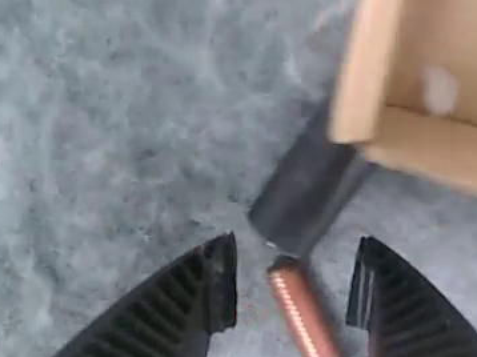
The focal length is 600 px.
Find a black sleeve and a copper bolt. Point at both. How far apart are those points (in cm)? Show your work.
Black sleeve: at (307, 189), depth: about 14.3 cm
Copper bolt: at (313, 352), depth: about 15.8 cm
Gap across the image: about 4.3 cm
Depth gap = 15.8 - 14.3 = 1.5 cm
Distance = sqrt(gap across the image^2 + depth gap^2) = sqrt(4.3^2 + 1.5^2) = 4.6 cm
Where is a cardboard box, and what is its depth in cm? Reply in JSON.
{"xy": [367, 15], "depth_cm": 9.9}
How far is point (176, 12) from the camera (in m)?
0.147
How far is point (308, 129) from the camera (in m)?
0.145
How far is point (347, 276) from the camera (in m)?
0.161
